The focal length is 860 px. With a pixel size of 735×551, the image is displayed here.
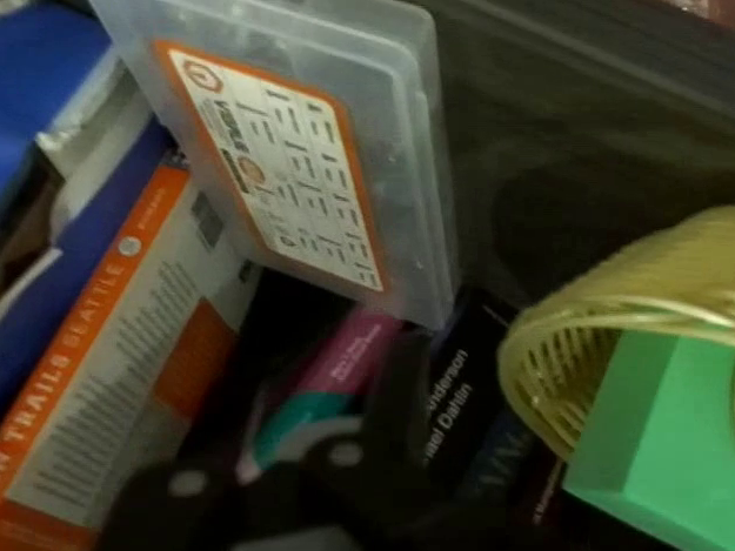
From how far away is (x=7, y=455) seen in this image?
0.30 m

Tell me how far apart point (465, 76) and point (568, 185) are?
1.97 inches

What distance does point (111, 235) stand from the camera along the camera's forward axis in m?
0.34

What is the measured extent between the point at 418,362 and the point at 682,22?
127 millimetres

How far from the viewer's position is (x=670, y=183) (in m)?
0.24

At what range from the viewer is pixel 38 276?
309 mm

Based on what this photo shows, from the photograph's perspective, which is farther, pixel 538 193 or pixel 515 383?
pixel 538 193

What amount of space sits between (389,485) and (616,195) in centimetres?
17.4

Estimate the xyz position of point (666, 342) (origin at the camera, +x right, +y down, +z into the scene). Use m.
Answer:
(0.084, 0.019, 0.233)

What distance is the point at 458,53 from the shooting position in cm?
23.5

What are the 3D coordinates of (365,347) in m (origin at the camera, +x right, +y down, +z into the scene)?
(0.000, 0.030, 0.368)

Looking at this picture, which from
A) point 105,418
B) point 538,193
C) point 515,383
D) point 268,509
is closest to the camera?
point 268,509

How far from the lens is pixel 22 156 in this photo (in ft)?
0.97

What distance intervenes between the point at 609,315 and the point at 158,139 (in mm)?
209

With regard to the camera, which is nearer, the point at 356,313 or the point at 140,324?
the point at 140,324

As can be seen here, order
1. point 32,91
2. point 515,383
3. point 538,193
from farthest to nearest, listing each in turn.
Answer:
1. point 32,91
2. point 538,193
3. point 515,383

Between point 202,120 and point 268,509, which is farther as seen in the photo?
point 202,120

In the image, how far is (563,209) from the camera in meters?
0.28

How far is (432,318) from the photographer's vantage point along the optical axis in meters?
0.36

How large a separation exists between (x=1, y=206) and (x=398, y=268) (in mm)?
130

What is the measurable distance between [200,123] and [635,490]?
17.9 centimetres

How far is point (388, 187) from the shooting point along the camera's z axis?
27.1cm

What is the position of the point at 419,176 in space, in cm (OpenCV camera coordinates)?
(1.6, -3.0, 25.8)
